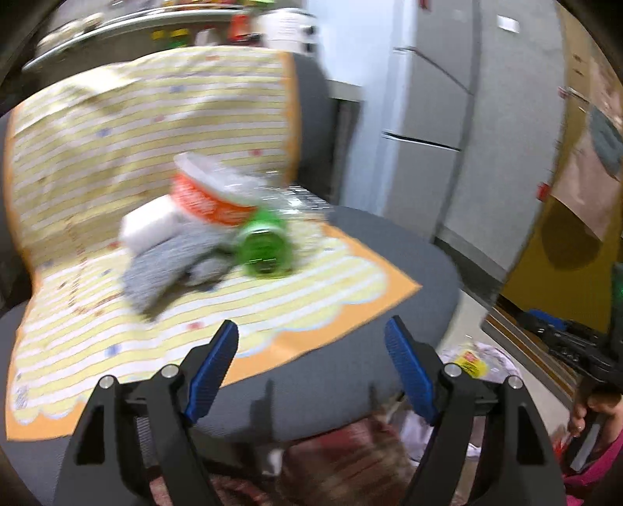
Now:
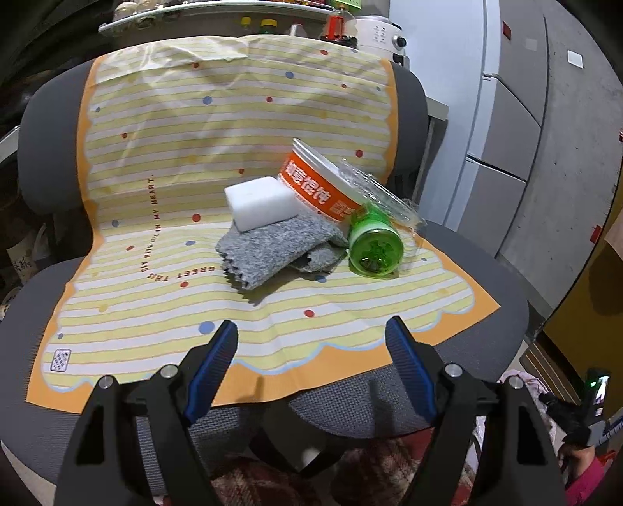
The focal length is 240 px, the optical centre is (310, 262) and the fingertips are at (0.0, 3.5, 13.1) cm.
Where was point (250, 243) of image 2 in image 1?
[140, 266]
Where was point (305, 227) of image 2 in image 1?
[188, 242]
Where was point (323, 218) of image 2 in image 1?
[209, 229]
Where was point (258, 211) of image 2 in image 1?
[146, 234]
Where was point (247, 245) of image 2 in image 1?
[137, 269]
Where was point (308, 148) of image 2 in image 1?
[194, 161]
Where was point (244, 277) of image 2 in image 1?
[137, 299]
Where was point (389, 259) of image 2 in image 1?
[278, 257]
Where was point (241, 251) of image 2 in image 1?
[133, 275]
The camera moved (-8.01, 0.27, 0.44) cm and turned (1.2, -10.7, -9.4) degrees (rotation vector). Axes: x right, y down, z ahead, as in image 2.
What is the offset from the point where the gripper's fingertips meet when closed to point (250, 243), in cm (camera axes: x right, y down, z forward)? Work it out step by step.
Same point in image 1: (140, 266)
Lens distortion: too large to triangulate
Depth by eye ≈ 23.9 cm
Right of the camera ≈ -6.1 cm
Down from the camera ≈ -2.0 cm
From the fingertips = (right, down, depth) − fingertips = (-6.1, -2.0, 23.9) − (0.0, 3.5, 13.1) = (-6.1, -5.5, 10.8) cm
Between the fingers? no
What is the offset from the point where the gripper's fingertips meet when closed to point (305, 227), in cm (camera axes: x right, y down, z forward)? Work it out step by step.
Same point in image 1: (188, 242)
Lens distortion: too large to triangulate
Depth by eye ≈ 26.2 cm
Right of the camera = (x − centre x) × depth / focal length = (305 − 310) × 26.2 / 240 = -0.5 cm
Down from the camera = (y − centre y) × depth / focal length = (227 − 262) × 26.2 / 240 = -3.8 cm
From the fingertips = (right, down, depth) − fingertips = (-0.5, -3.8, 26.2) − (0.0, 3.5, 13.1) = (-0.5, -7.3, 13.1) cm
Between the fingers? no
